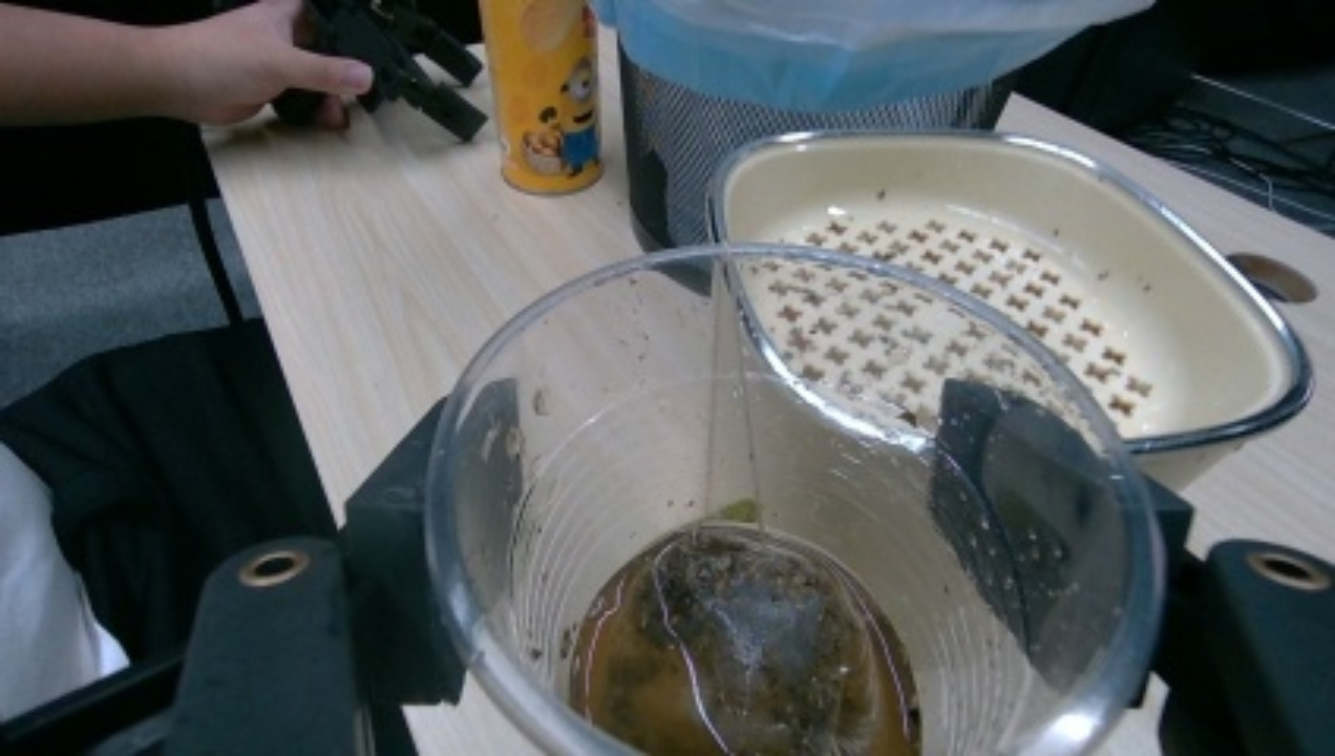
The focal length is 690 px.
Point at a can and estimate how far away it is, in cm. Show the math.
Pixel: (543, 149)
Edge pixels: (496, 98), (597, 94)
Size in pixels = sqrt((597 - 496)^2 + (98 - 94)^2) = 101 px
Physical size: about 5.9 cm
Depth = focal length * physical size / size in pixels = 690 * 5.9 / 101 = 40.3 cm
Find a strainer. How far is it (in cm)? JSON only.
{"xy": [993, 212], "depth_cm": 24.4}
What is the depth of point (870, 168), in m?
0.24
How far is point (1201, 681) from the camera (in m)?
0.06
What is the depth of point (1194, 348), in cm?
18.9
